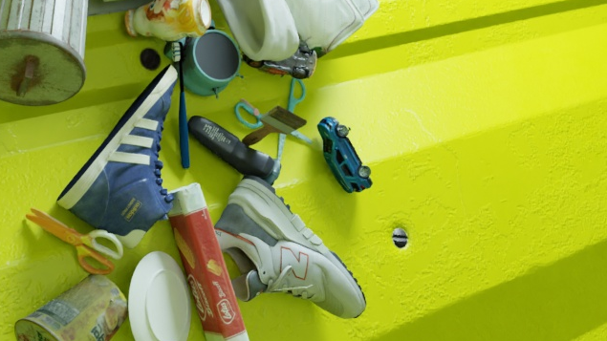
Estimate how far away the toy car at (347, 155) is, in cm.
125.8
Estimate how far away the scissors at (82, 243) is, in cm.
104.4
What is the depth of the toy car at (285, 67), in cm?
124.0
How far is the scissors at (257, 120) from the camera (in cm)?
125.0
